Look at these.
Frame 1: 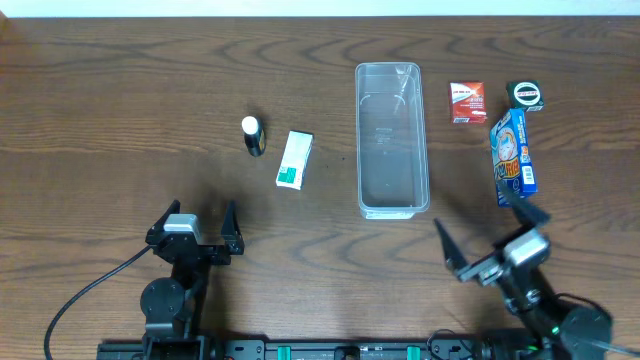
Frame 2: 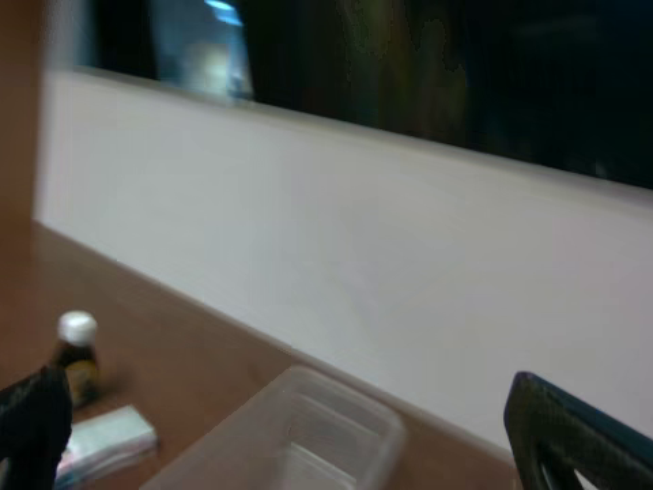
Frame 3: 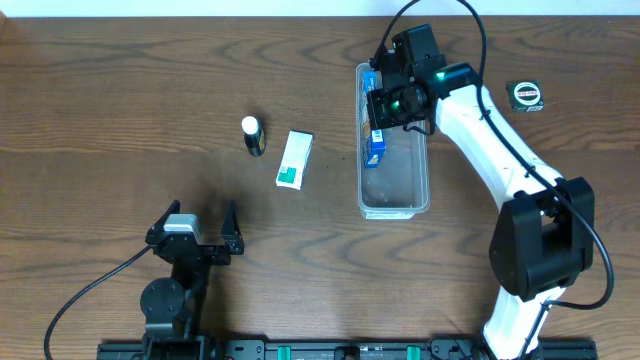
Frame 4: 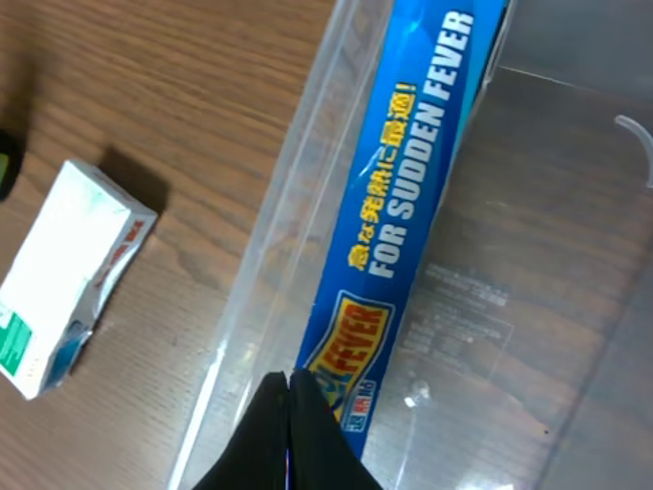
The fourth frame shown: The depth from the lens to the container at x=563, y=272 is 19 centimeters.
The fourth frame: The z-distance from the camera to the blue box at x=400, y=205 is 10 centimeters.
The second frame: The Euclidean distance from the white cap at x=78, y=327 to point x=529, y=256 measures 54 centimeters.
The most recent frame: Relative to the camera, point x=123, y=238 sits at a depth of 21 centimeters.
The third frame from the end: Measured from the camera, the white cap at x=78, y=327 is 45 centimeters away.
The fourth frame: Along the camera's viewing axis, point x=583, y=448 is 19 centimeters out.
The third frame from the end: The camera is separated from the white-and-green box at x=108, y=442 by 41 centimeters.
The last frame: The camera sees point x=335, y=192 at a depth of 21 centimeters.
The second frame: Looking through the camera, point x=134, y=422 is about 45 centimeters away.
